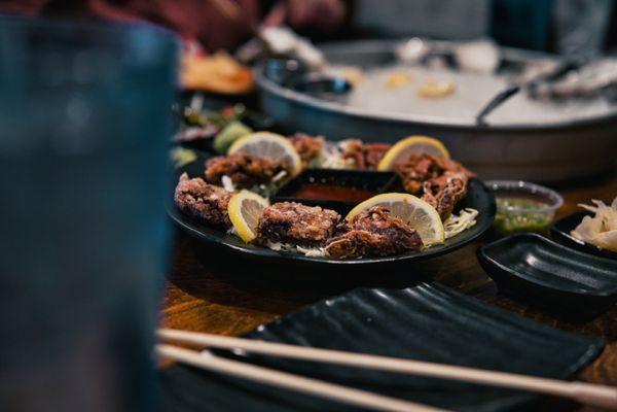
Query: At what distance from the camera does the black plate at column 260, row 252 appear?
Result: 0.695 metres.
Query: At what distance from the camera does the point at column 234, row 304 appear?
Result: 0.700 metres.
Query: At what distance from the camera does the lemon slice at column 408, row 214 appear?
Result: 0.743 metres.
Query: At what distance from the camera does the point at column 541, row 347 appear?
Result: 0.612 metres.
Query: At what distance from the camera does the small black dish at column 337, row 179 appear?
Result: 0.843 metres.
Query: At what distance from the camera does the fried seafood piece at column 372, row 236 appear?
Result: 0.698 metres.
